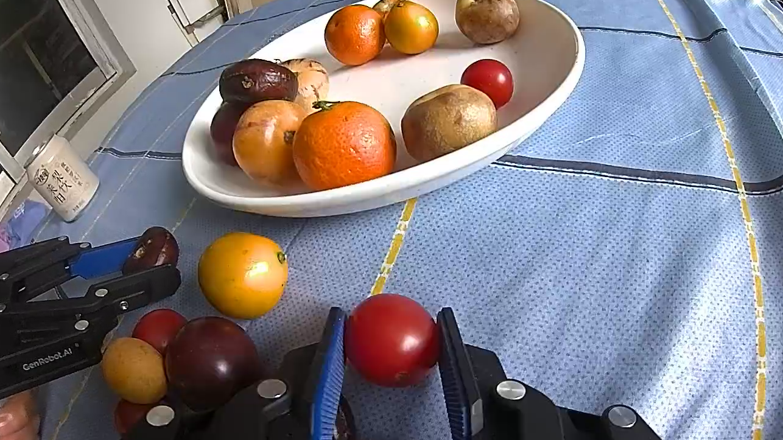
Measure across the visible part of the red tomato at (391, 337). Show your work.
True size ≈ 2.9 cm
Endpoints: (391, 294), (391, 386)
Size in pixels = 386 − 294 = 92 px
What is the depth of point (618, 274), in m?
0.12
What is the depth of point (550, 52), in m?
0.19
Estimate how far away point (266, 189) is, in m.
0.18
